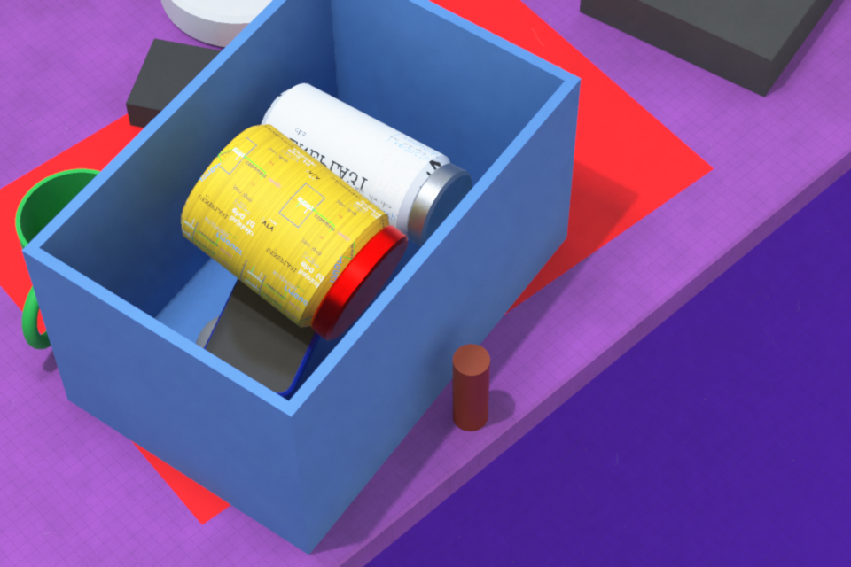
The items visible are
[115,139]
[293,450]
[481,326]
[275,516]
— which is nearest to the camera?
[293,450]

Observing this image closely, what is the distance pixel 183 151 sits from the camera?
1.235 metres

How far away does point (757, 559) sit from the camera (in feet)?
7.240

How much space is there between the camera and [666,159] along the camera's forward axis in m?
1.392

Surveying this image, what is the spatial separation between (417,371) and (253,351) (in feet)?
0.344

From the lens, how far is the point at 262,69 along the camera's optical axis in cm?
127.2

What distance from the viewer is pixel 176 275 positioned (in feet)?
4.302

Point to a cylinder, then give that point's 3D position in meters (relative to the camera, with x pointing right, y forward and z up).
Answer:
(471, 387), at (0.029, 1.220, -0.066)

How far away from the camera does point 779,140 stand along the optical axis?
1.402 meters

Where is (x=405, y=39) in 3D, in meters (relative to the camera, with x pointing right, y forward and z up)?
(-0.013, 1.286, 0.162)

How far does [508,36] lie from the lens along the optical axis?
146.0 centimetres

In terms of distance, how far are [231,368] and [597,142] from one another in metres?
0.416

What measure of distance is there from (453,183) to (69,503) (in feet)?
1.048

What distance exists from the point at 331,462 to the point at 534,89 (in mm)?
275

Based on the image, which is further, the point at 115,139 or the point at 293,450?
the point at 115,139

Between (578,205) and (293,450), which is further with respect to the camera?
(578,205)

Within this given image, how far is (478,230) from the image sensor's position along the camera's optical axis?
1189 mm

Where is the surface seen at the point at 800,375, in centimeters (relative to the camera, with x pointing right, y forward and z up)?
(45.6, 234.7, -11.1)
